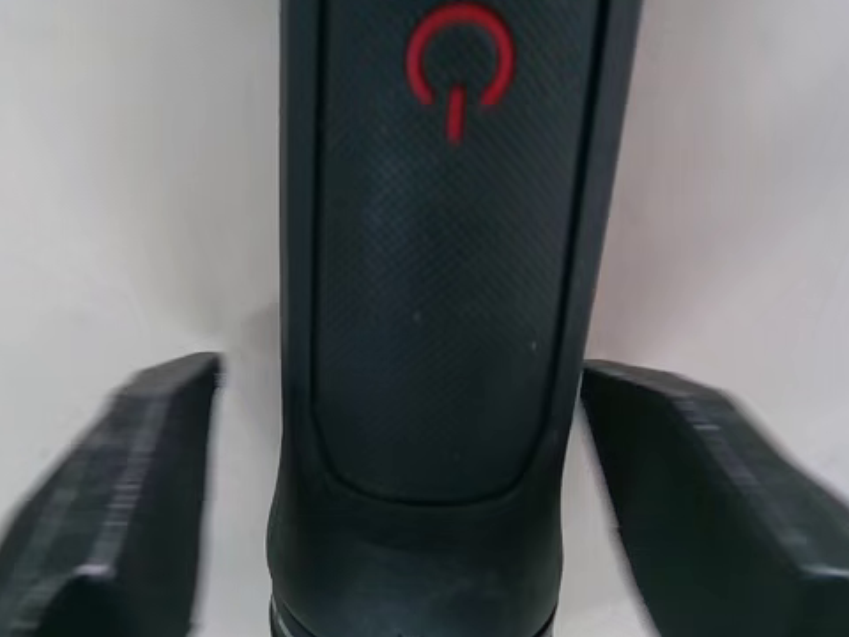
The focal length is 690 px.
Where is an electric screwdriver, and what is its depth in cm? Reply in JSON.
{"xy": [462, 11], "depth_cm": 5.8}
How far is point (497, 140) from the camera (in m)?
0.062
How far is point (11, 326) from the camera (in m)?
0.099
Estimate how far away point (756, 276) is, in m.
0.089
